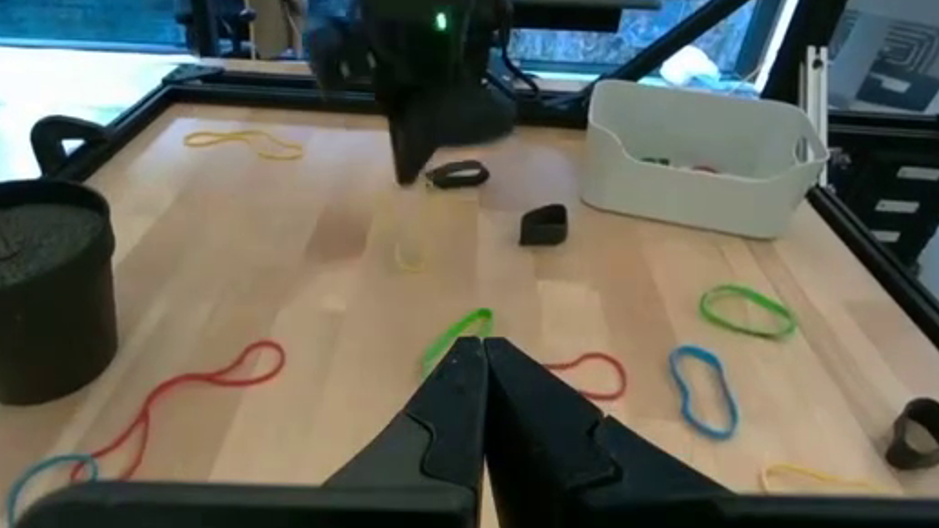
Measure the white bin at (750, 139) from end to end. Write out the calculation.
Real size: about 18.3 cm
Endpoints: (588, 145), (817, 176)
Apparent size = sqrt((817 - 588)^2 + (176 - 145)^2) = 231 px
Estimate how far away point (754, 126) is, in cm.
58.4
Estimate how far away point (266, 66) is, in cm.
82.6
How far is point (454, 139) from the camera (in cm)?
36.3
